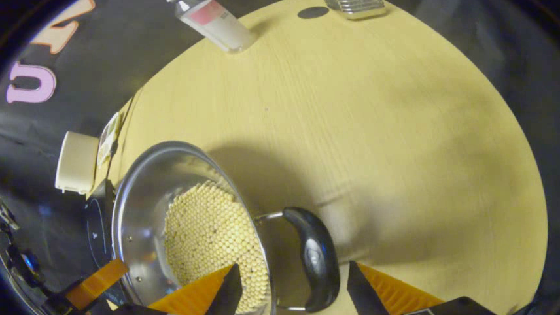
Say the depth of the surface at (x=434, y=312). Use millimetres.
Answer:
47 mm
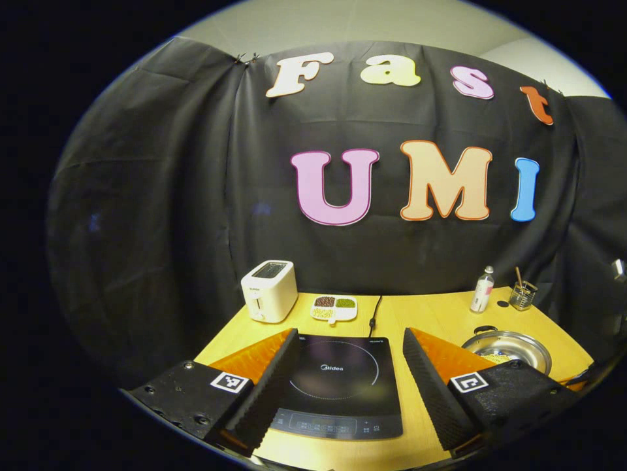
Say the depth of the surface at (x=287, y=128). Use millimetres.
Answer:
687 mm
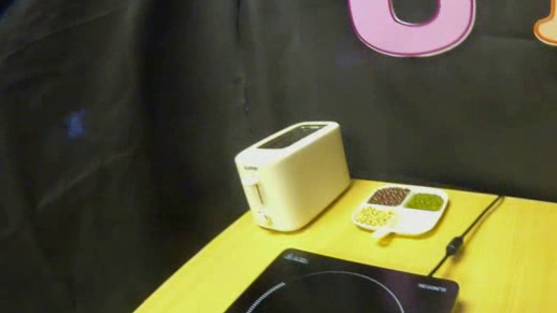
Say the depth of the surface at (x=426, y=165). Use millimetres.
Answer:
617 mm
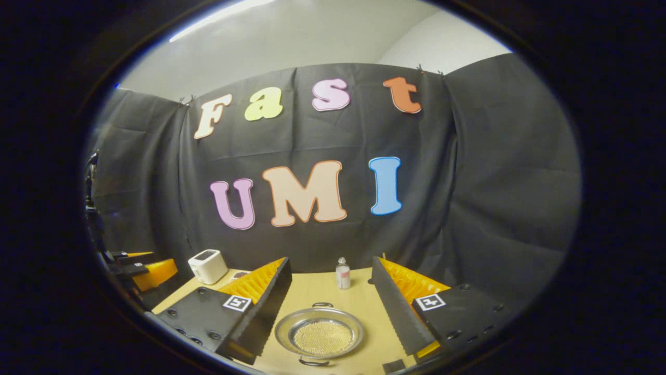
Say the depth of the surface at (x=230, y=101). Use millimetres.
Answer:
718 mm
